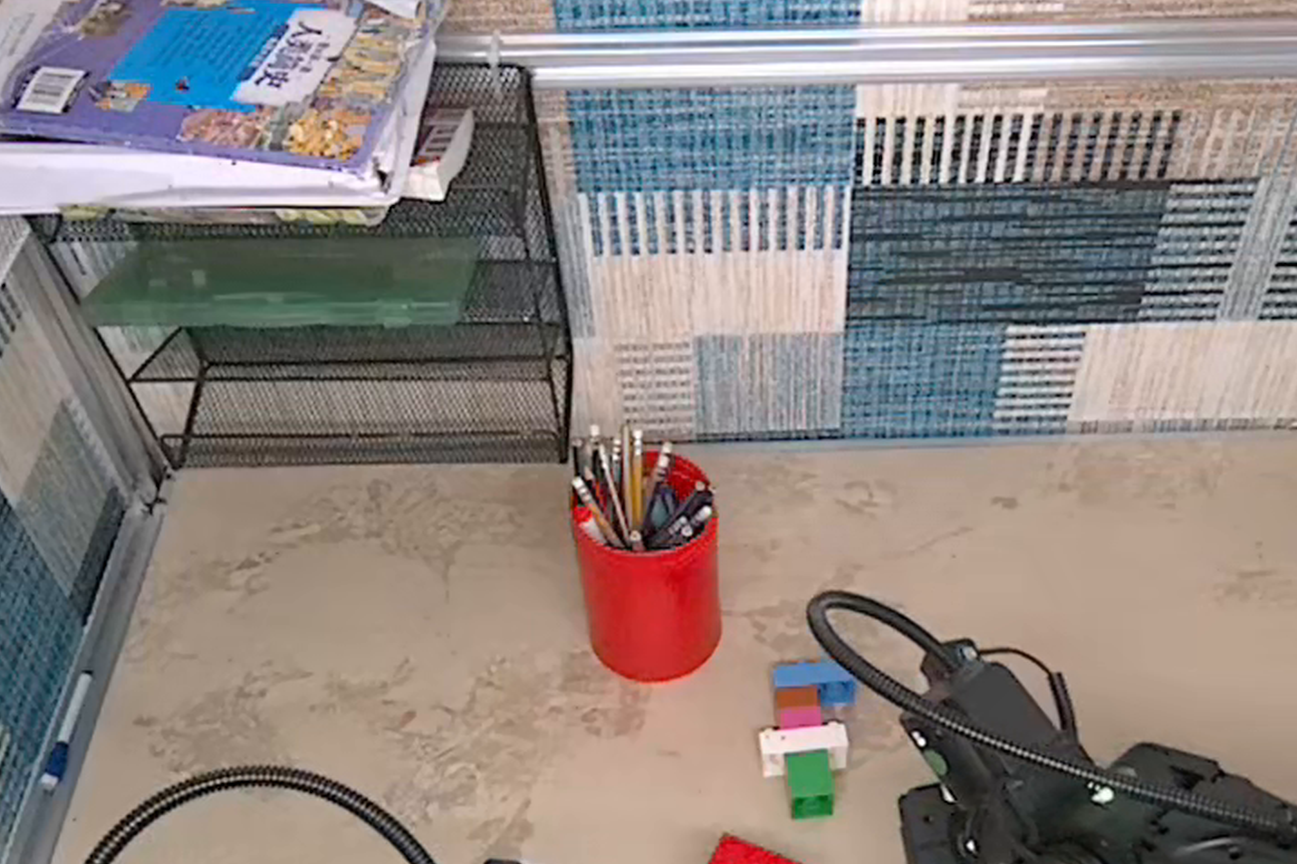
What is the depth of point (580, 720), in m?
1.057
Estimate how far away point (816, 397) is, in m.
1.240
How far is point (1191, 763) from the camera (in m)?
0.647
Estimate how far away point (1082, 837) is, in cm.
63.6
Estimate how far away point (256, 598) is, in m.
1.145
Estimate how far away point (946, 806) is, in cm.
80.9
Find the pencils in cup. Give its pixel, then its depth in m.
(629, 493), 1.025 m
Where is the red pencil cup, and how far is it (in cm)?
(654, 616), 103.1 cm
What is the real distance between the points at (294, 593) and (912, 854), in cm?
60.6
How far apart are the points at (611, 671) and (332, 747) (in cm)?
22.0
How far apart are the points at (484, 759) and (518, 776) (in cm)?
3.1
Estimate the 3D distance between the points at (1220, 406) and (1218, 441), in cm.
3.2
